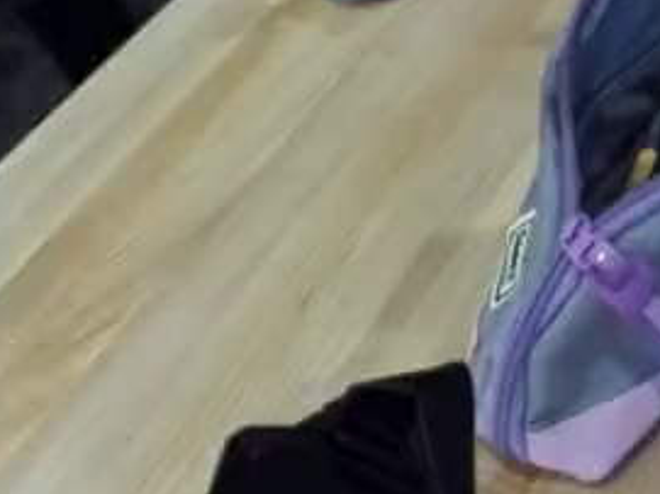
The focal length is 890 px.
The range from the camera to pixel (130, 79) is 0.611 m.
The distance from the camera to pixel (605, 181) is 0.359 m.
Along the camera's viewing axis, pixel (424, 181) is 0.459 m out.
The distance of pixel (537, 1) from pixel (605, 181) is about 0.206 m.
